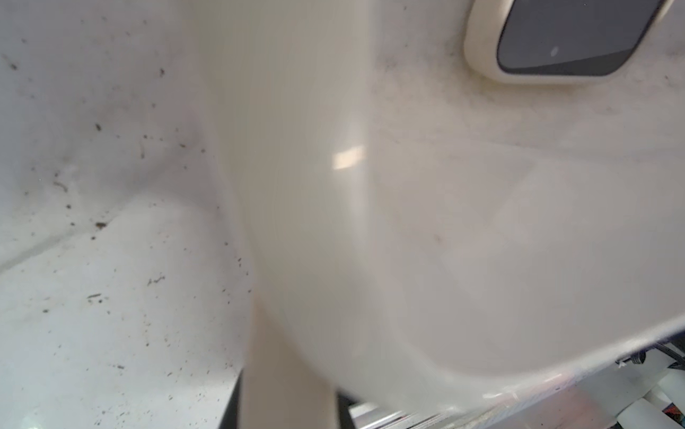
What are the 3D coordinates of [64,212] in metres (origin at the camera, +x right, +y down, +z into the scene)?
(-0.077, 0.000, 0.089)

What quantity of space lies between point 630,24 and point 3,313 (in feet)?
0.718

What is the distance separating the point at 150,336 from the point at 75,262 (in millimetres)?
46

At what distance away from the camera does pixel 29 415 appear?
0.427 ft

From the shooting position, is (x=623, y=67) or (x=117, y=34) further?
(x=623, y=67)

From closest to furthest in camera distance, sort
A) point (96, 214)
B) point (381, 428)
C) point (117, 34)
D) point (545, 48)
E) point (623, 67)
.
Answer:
point (117, 34), point (96, 214), point (545, 48), point (623, 67), point (381, 428)

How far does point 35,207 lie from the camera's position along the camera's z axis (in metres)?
0.085

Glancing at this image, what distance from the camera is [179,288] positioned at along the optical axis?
0.415ft

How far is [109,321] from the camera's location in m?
0.120

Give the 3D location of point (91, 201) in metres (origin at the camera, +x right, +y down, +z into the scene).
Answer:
(-0.070, -0.003, 0.091)

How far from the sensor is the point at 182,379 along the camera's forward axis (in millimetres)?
161

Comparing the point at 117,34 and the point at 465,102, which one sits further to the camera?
the point at 465,102

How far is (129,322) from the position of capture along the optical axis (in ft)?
0.411

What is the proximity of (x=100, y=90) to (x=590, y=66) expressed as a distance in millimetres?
150

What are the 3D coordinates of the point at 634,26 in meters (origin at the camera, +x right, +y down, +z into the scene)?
(0.096, -0.059, 0.130)

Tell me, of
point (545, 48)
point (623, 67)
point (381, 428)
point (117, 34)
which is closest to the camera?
point (117, 34)

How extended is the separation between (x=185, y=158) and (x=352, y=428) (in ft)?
0.244

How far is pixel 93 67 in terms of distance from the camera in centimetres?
7.2

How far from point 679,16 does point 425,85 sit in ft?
0.371

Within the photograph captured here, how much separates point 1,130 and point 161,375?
0.116 meters

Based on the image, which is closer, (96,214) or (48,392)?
(96,214)

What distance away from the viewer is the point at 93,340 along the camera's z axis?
0.122 meters

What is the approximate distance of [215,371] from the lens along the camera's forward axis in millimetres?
169
